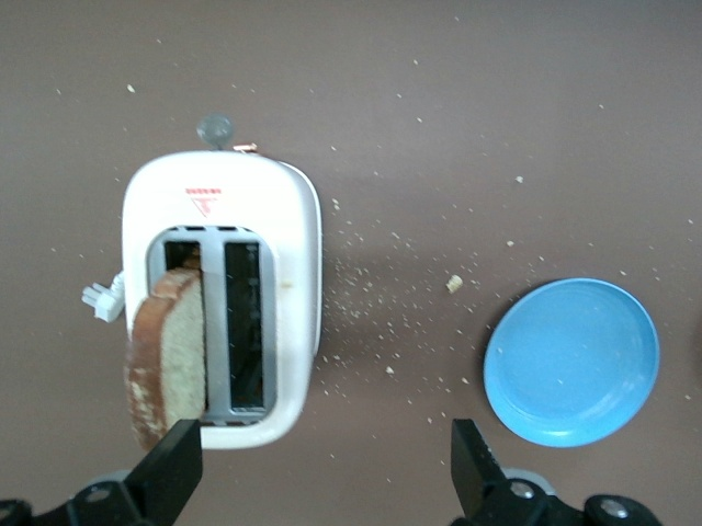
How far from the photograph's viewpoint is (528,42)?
428mm

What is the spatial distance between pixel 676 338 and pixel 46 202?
28.03 inches

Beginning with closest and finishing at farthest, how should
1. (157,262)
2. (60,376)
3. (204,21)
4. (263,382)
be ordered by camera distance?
1. (157,262)
2. (263,382)
3. (204,21)
4. (60,376)

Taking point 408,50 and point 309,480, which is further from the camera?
point 309,480

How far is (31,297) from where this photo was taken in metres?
0.452

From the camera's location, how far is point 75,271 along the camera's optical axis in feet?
1.474

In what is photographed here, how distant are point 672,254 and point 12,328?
0.733 m

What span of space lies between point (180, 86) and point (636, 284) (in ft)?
1.761

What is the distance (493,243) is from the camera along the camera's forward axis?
0.463m

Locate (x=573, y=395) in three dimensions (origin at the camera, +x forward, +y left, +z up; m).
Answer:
(0.492, -0.254, -0.148)

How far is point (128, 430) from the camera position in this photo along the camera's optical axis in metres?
0.483

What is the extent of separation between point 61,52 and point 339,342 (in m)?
0.404

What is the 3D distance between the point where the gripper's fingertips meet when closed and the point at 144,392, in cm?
12.4

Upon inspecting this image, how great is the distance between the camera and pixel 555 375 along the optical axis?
0.486 meters

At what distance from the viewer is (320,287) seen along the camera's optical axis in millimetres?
451

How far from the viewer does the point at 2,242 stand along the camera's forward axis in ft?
1.447

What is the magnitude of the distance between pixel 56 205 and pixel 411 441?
0.468 meters

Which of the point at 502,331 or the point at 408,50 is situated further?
the point at 502,331

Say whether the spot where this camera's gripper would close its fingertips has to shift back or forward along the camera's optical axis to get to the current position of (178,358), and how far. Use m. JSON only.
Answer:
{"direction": "forward", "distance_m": 0.096}

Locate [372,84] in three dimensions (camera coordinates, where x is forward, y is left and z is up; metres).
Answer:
(0.430, -0.018, 0.186)

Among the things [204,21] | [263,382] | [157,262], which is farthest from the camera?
[204,21]

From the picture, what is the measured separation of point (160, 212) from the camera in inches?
11.16

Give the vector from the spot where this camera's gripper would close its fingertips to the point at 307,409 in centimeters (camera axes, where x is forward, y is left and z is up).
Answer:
(32.4, 4.4, -10.1)

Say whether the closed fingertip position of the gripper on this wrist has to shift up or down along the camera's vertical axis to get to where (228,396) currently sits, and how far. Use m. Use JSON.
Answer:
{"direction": "down", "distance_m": 0.034}

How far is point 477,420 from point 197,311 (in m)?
0.358

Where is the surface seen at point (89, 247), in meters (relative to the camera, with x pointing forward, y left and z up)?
(0.446, 0.281, 0.022)

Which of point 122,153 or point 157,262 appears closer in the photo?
point 157,262
